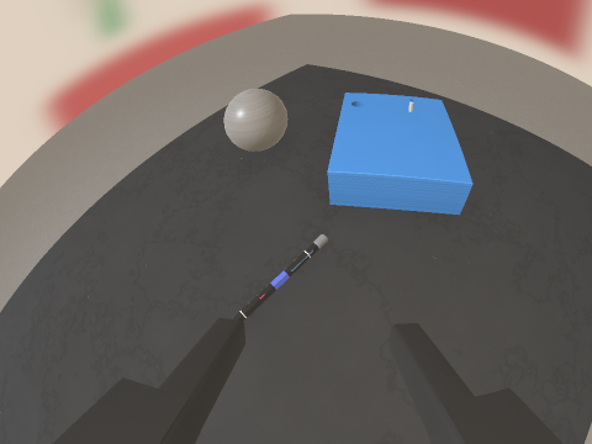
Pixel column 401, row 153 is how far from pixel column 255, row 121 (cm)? 13.3 centimetres
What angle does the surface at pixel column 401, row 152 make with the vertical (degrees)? 90°
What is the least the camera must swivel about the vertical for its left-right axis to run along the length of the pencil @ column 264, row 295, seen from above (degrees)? 45°
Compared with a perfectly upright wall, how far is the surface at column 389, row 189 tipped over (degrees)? 0°
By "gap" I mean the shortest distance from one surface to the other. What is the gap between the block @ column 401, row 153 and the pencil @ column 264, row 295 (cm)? 3.4 centimetres
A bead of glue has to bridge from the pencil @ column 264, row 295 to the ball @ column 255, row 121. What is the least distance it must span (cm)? 11.4 centimetres
